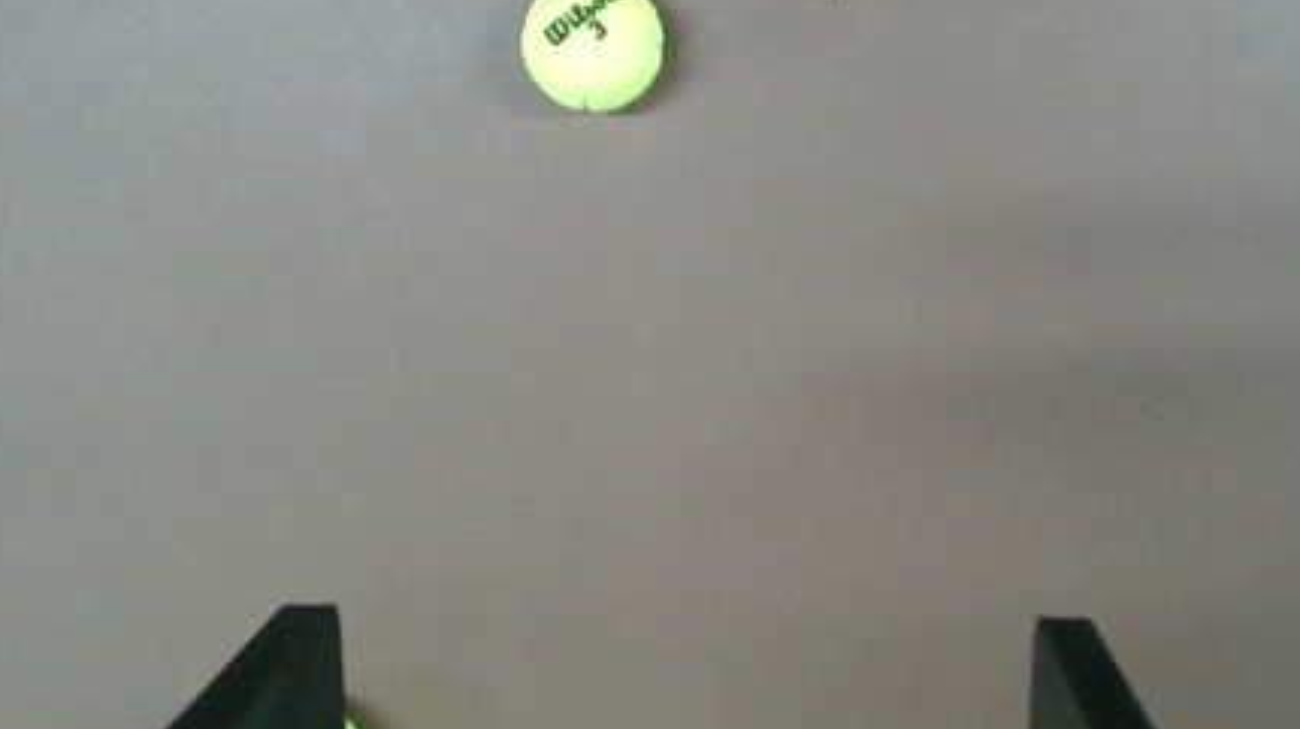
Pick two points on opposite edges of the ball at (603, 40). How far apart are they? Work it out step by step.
True size: about 6.8 cm
Edge pixels: (521, 40), (663, 40)
Size in pixels = 663 - 521 = 142 px
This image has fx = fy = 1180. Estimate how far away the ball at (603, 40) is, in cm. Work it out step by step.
Depth = focal length * true size / size in pixels = 1180 * 6.8 / 142 = 56.5 cm
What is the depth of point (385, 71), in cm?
61.2
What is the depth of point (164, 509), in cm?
63.8
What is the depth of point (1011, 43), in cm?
61.6
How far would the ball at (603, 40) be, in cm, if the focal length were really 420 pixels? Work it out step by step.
Depth = focal length * true size / size in pixels = 420 * 6.8 / 142 = 20.1 cm
